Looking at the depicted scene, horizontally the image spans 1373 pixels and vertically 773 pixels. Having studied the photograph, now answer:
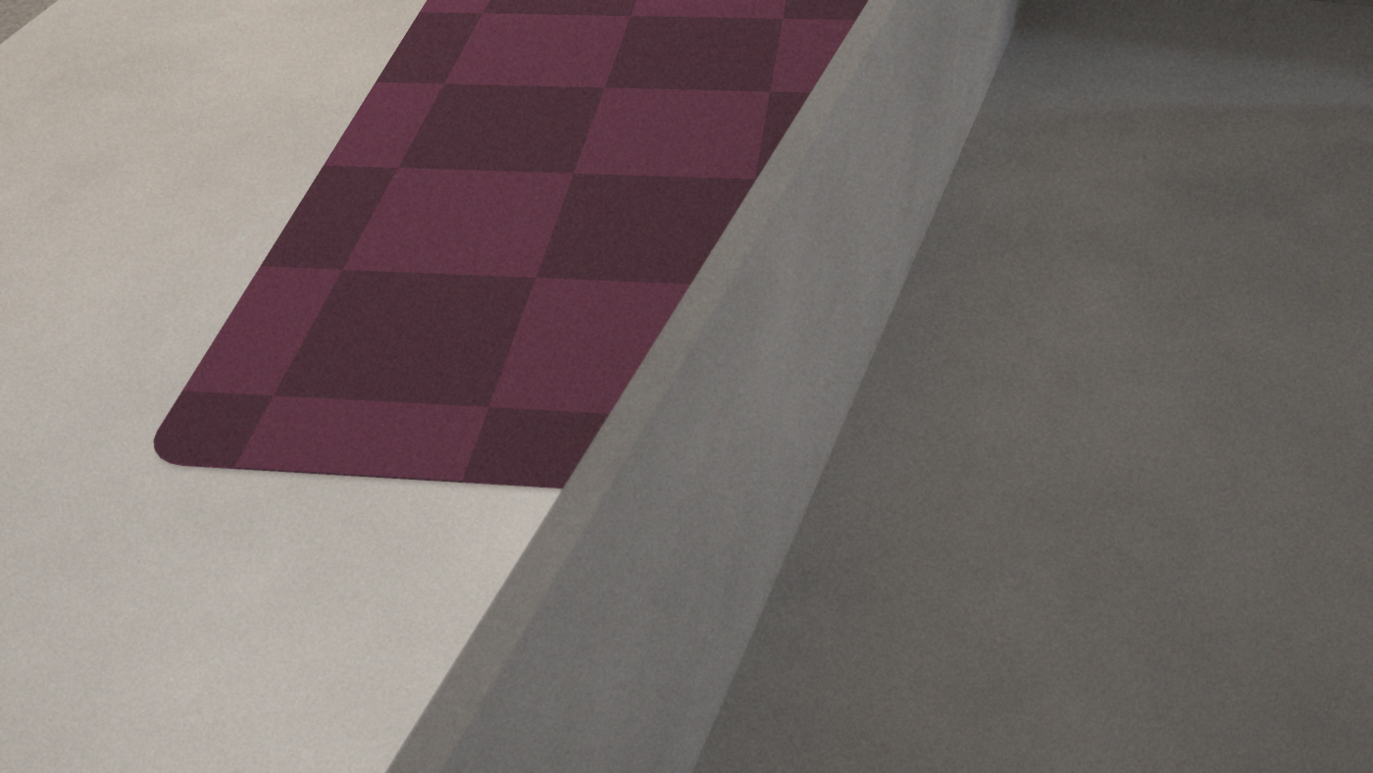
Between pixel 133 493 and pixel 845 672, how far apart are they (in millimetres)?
135

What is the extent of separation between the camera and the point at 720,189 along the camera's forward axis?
334 millimetres

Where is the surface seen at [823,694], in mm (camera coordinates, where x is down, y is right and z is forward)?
(47, 21, 216)

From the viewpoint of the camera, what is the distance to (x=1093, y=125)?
34.6 centimetres

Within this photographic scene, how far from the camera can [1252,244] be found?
11.96 inches

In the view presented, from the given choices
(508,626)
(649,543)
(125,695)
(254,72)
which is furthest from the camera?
(254,72)

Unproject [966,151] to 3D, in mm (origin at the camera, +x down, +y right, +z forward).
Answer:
(-56, 66, 338)

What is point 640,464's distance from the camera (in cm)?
15.7

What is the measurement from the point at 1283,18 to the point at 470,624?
0.285 m

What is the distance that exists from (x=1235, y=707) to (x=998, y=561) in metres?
0.043

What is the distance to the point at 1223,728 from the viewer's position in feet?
0.684

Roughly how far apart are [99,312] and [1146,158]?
23.8 cm

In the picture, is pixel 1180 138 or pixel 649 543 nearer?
pixel 649 543

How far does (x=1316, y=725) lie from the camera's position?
0.208 meters

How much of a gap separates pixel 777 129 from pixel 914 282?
75mm

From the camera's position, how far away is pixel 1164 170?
32.8cm

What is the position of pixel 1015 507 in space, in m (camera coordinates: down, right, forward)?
(0.021, 0.057, 0.246)

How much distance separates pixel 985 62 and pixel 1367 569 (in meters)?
0.163

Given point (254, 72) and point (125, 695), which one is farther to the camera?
point (254, 72)

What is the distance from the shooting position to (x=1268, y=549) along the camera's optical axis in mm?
236

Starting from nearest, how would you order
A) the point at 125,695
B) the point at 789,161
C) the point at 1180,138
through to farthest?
1. the point at 789,161
2. the point at 125,695
3. the point at 1180,138

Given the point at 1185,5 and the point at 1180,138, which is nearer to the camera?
the point at 1180,138

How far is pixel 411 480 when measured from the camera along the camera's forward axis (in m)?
0.262
